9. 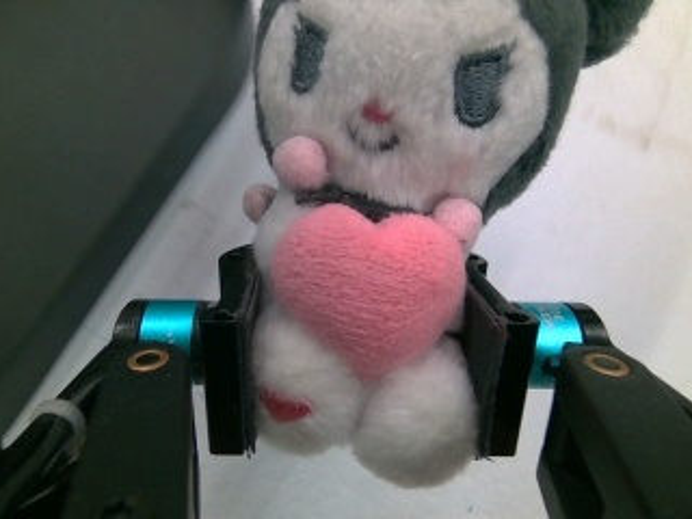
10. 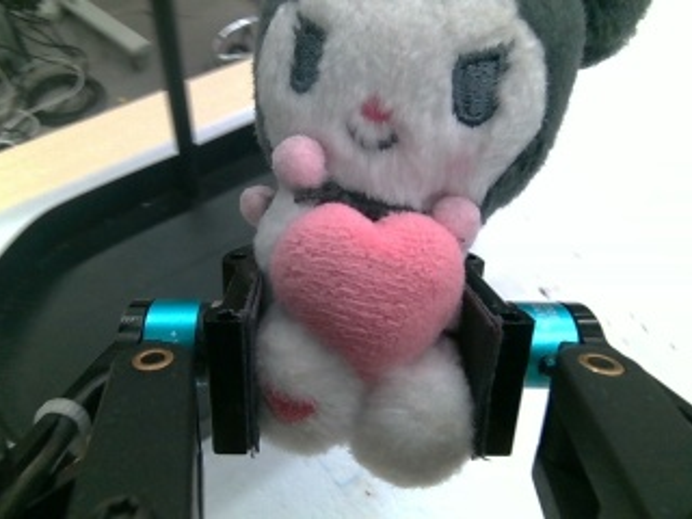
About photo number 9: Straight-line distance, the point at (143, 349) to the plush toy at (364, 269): 37mm.
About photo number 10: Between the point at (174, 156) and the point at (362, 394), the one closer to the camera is the point at (362, 394).
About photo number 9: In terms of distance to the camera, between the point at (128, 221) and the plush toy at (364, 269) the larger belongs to the point at (128, 221).
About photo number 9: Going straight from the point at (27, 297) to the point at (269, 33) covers 147mm.
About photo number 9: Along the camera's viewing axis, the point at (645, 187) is 208mm out.
